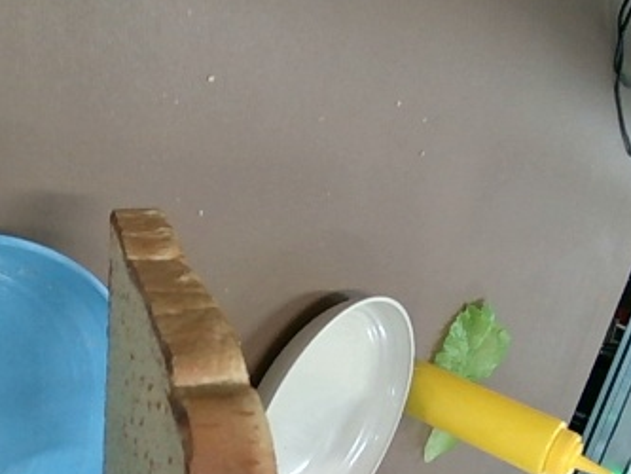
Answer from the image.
> If I'm looking through this camera, how far away is pixel (x=118, y=404) (cm)? Tell me briefly.
19.8 cm.
> If I'm looking through this camera, how far away is pixel (x=169, y=247) (cm)? Tell me briefly.
19.5 cm.
> If I'm looking through this camera, how far away is pixel (x=317, y=469) (cm)? Tell me briefly.
55.0 cm.
> If I'm looking through this camera, how far away is pixel (x=287, y=35) (cm)? Tell me briefly.
38.8 cm.
> If I'm looking through this camera, how far away is pixel (x=508, y=175) (cm)? Tell me briefly.
70.5 cm.
> If I'm looking through this camera, how far away is pixel (x=198, y=404) (cm)? Tell me briefly.
13.9 cm.
